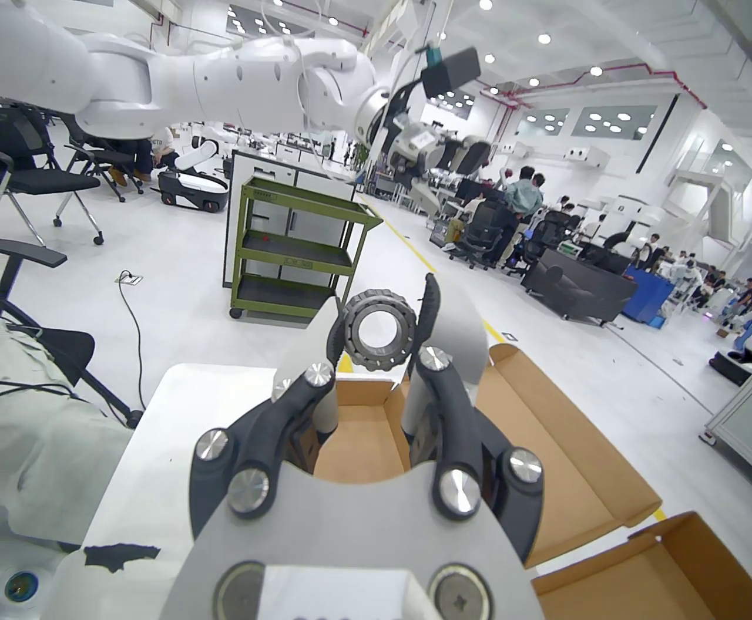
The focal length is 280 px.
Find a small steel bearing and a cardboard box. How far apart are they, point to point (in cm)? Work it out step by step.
Small steel bearing: pixel (374, 300), depth ≈ 12.2 cm
Cardboard box: pixel (630, 578), depth ≈ 23.4 cm
Offset across the image ≈ 37.7 cm
Depth offset = 23.4 − 12.2 = 11.2 cm
Straight-line distance = √(offset across the image² + depth offset²) = √(37.7² + 11.2²) = 39.3 cm
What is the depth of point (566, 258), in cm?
292.0
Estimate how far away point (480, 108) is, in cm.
572.8
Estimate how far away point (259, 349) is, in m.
1.460
